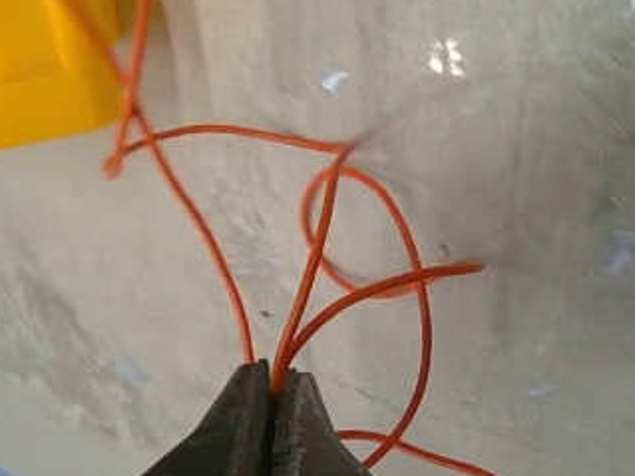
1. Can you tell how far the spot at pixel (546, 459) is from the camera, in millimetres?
181 millimetres
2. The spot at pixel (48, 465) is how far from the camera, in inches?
16.2 inches
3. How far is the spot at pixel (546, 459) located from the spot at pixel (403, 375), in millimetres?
40 millimetres
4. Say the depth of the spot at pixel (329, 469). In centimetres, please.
9.0 centimetres
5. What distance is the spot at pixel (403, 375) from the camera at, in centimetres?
19.9 centimetres
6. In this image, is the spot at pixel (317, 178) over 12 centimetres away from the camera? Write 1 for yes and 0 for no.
1
